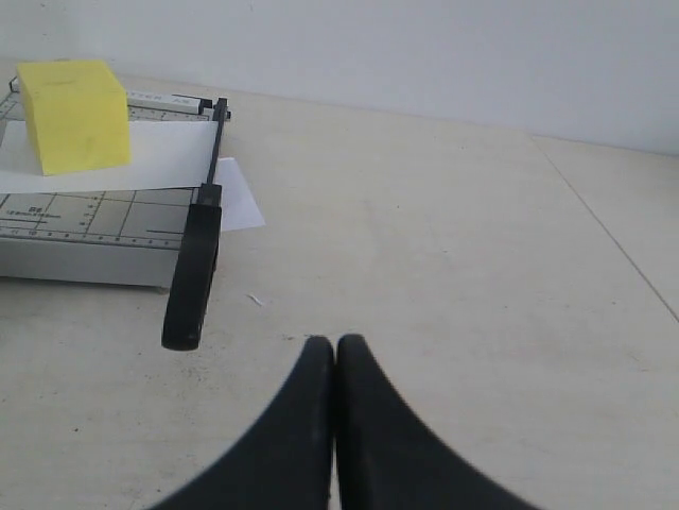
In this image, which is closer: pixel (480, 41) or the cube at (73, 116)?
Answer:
The cube at (73, 116).
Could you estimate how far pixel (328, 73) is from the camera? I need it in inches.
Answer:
25.8 inches.
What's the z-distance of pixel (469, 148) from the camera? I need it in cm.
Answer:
64.9 centimeters.
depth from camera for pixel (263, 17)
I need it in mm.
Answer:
607 millimeters.
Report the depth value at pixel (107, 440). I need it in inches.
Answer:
10.8 inches.
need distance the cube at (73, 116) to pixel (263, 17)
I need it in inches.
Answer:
12.0 inches.
